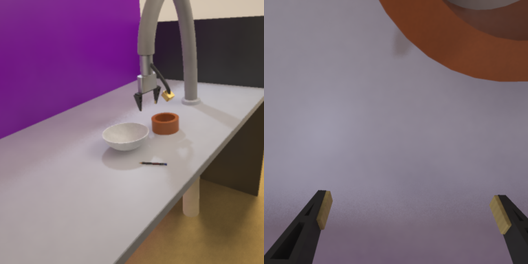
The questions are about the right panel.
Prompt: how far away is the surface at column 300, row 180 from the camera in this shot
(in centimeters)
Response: Close to 19.6 centimeters.

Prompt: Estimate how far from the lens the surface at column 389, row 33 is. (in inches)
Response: Somewhere near 4.1 inches.

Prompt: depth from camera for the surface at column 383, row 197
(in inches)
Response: It's 8.2 inches away.

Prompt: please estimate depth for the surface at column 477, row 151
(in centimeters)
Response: About 15.8 centimeters from the camera.

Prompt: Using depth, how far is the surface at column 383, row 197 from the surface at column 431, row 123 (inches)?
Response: approx 4.3 inches

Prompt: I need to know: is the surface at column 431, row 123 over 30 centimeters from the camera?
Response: No.

